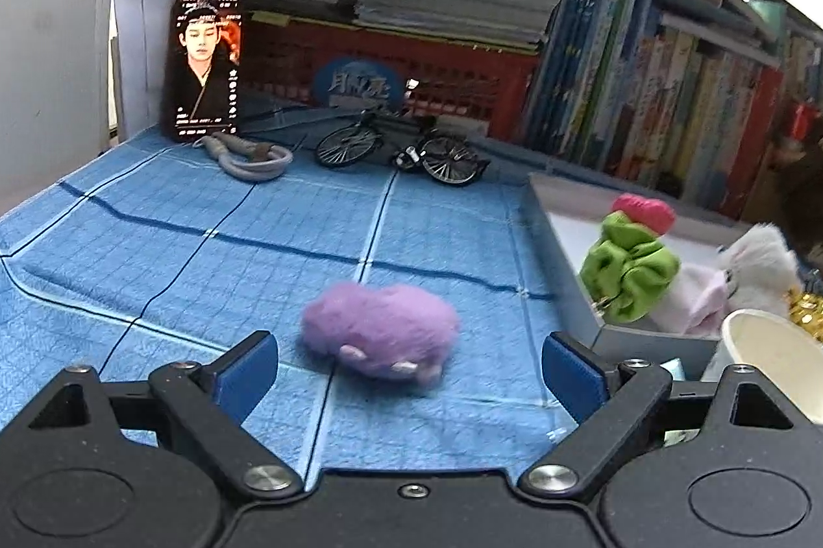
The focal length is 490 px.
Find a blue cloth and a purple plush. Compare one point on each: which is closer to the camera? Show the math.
Blue cloth: pixel (124, 266), depth ≈ 26.3 cm
Purple plush: pixel (380, 331), depth ≈ 21.9 cm
Compare the depths: 21.9 < 26.3
Closer: purple plush
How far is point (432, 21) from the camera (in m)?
0.487
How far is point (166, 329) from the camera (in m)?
0.229
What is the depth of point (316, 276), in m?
0.300
